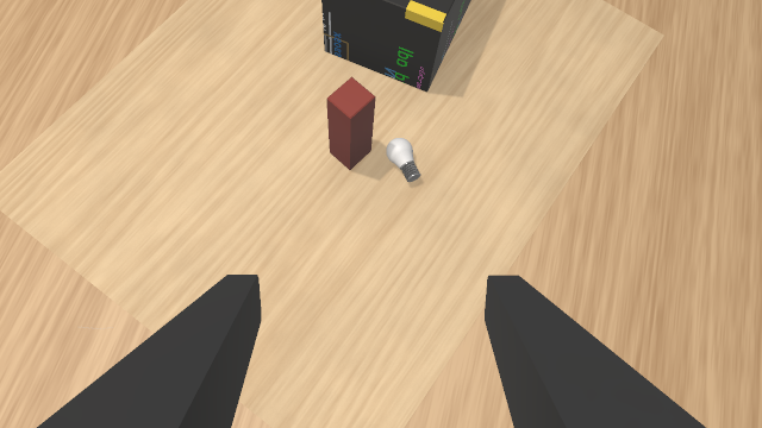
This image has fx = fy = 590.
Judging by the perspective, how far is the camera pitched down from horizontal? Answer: 69 degrees
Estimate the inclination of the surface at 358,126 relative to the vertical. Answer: 0 degrees
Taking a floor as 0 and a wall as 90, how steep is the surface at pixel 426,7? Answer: 1 degree
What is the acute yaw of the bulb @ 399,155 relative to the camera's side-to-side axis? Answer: 64 degrees
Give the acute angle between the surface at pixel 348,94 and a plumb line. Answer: 90 degrees
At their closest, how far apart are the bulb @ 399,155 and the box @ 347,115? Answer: 1.2 centimetres
